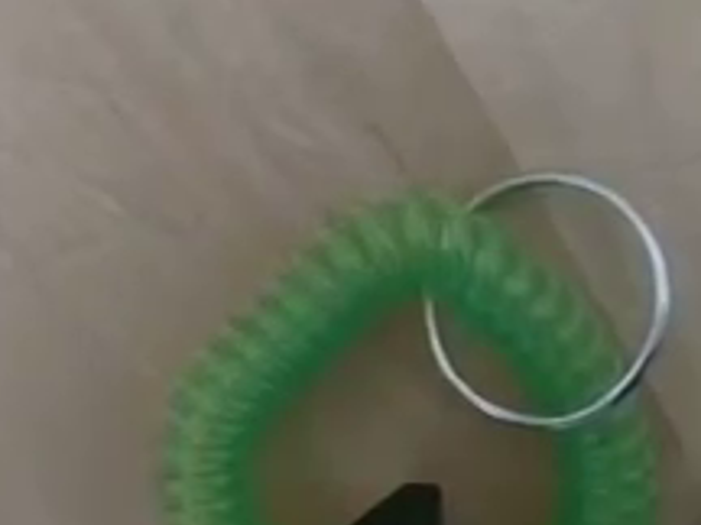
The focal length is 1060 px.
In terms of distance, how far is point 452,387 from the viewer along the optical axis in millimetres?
99

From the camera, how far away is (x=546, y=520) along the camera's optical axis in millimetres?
100

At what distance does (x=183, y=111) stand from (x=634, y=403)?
0.050 m

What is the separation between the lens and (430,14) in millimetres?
95

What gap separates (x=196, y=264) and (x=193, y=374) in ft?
0.035

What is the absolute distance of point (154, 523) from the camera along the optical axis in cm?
10.5

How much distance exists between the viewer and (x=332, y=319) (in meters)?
0.099

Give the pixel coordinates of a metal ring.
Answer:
(550, 299)

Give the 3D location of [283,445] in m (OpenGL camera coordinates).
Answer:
(-0.006, -0.018, -0.101)

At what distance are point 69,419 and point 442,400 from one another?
0.119ft

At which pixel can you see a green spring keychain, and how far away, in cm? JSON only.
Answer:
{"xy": [287, 478], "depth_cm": 10.2}

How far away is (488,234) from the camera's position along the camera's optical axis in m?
0.096

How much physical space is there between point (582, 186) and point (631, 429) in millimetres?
23

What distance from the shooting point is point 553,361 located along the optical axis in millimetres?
97

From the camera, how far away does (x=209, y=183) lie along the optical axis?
0.099 m

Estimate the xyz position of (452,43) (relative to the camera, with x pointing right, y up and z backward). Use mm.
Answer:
(9, 19, -95)
